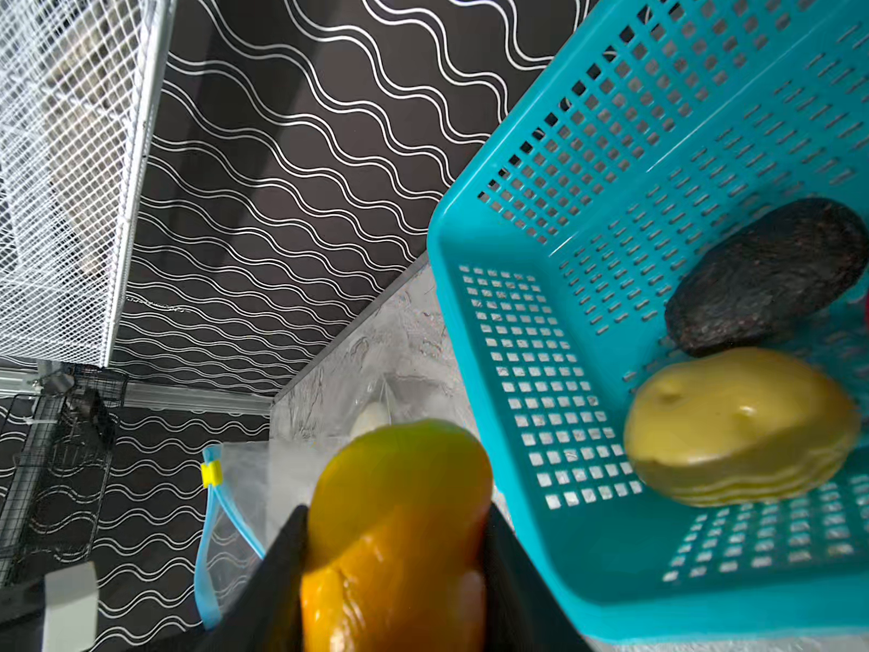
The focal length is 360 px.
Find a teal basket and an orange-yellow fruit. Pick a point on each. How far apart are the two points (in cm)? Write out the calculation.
Teal basket: pixel (699, 112), depth ≈ 23.7 cm
Orange-yellow fruit: pixel (391, 591), depth ≈ 7.0 cm
Gap across the image ≈ 26.6 cm
Depth gap = 23.7 - 7.0 = 16.7 cm
Straight-line distance = √(gap across the image² + depth gap²) = √(26.6² + 16.7²) = 31.4 cm
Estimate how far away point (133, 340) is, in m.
0.633
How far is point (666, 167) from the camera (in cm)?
25.6
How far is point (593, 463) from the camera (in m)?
0.217
